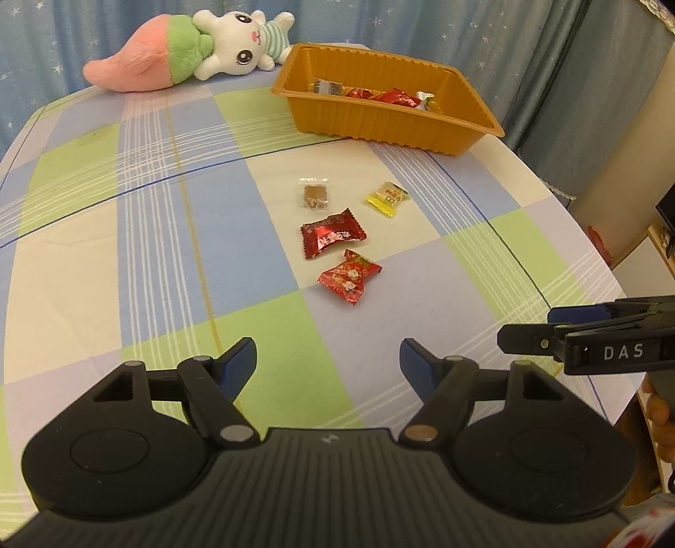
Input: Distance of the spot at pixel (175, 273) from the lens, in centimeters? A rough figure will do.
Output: The camera sees the spot at pixel (175, 273) at a depth of 24 centimeters.
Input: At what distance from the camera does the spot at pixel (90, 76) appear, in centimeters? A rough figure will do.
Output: The distance from the camera to the spot at pixel (90, 76) is 36 centimeters.
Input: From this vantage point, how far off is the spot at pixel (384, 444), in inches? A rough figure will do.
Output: The camera sees the spot at pixel (384, 444) at a depth of 2 inches.
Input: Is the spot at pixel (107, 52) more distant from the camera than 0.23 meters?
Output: Yep
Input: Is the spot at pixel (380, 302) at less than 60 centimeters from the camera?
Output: Yep
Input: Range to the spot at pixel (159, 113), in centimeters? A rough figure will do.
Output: The z-distance from the camera to the spot at pixel (159, 113) is 37 centimeters.
